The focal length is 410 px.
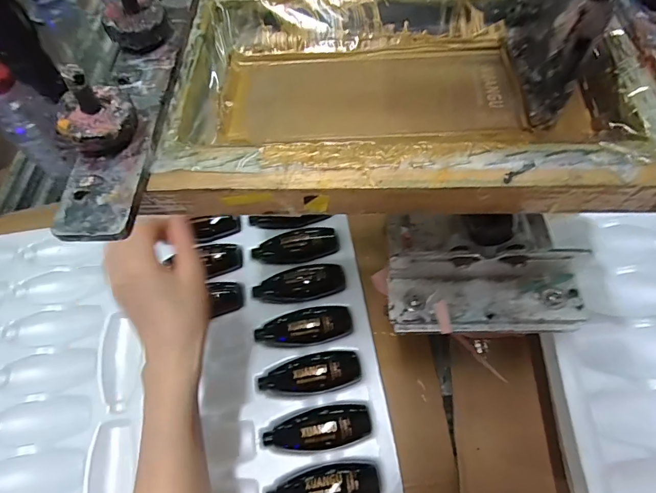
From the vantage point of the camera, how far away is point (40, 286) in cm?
50.2

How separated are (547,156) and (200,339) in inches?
10.23

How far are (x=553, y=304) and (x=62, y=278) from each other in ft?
1.74

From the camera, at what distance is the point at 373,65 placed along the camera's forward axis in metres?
0.24

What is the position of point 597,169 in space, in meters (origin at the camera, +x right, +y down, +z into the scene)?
(0.111, -0.032, 0.170)

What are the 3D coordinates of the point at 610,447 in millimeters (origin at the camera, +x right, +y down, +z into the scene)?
(206, 146, 298)

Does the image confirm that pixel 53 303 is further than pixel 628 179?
Yes

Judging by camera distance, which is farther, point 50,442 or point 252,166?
point 50,442

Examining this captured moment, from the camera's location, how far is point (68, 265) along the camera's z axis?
50.8cm

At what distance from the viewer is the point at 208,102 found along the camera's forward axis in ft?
0.76

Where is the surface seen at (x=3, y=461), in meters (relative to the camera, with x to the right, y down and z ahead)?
(-0.326, 0.216, 0.412)

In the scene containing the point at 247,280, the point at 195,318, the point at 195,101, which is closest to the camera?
the point at 195,101

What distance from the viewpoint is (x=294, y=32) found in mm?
250

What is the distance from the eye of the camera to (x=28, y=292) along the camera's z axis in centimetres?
49.6

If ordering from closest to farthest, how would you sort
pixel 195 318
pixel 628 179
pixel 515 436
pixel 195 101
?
pixel 628 179, pixel 195 101, pixel 195 318, pixel 515 436

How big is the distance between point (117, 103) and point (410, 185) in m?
0.13

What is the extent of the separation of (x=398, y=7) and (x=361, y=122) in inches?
3.13

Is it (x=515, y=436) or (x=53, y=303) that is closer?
(x=515, y=436)

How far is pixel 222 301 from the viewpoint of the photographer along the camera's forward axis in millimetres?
463

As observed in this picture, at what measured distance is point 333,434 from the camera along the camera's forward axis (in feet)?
1.25

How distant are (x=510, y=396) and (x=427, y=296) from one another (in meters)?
0.19

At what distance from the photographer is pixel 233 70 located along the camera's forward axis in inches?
9.75

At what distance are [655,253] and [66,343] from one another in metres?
0.61
